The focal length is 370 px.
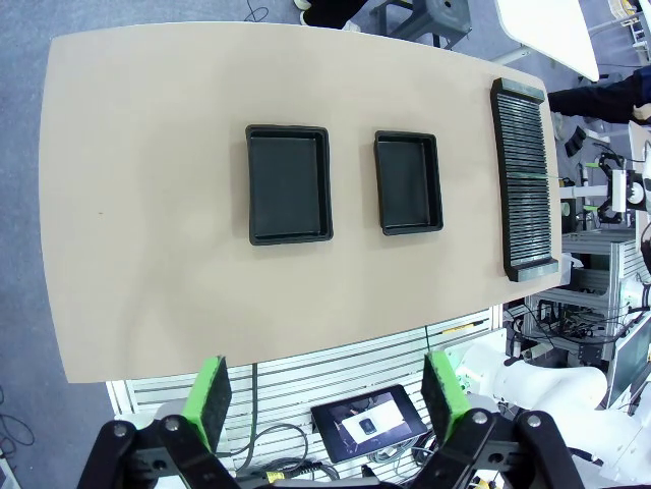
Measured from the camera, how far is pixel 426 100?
2.287 feet

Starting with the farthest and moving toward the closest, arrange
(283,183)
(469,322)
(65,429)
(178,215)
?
(65,429)
(469,322)
(283,183)
(178,215)

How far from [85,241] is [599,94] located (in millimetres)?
2464

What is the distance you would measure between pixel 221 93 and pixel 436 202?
17.53 inches

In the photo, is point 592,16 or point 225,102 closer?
point 225,102

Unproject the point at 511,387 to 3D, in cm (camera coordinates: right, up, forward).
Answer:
(45.3, -33.9, 77.2)

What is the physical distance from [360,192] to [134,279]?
16.36 inches

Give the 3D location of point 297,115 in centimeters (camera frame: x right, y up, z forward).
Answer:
(-4.9, 22.9, 60.1)

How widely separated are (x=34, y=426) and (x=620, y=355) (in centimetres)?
272.1

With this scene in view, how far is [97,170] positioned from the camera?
1.594 ft

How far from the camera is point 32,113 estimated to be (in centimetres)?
105.1

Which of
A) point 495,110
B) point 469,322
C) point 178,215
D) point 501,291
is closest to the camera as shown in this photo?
point 178,215

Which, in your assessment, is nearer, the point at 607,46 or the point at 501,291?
the point at 501,291

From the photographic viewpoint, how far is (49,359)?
1151 millimetres

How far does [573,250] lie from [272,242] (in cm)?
182.5

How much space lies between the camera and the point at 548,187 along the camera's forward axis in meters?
0.831

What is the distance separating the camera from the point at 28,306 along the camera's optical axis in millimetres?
1110

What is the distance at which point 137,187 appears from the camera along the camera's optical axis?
0.514 m

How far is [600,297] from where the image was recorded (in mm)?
1431

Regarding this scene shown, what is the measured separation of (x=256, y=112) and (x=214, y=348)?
39.9 cm

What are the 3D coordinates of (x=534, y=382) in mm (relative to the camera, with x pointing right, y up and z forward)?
(492, -315, 727)

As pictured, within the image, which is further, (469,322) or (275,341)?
(469,322)

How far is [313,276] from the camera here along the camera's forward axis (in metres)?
0.632
